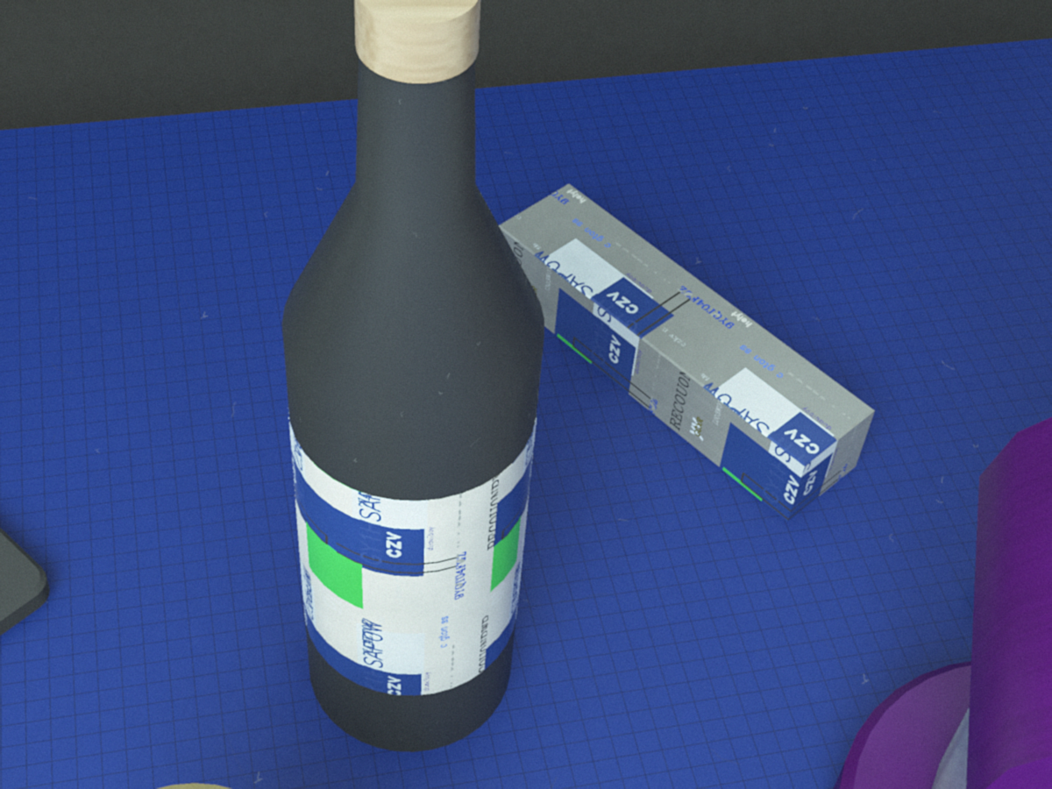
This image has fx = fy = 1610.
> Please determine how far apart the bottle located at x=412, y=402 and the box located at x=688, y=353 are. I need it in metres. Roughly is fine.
0.25 m
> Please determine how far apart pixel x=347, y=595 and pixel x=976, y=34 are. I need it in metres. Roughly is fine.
0.70 m
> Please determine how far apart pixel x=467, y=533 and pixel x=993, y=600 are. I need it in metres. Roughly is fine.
0.15 m
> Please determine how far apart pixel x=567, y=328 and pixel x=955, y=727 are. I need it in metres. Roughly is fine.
0.25 m
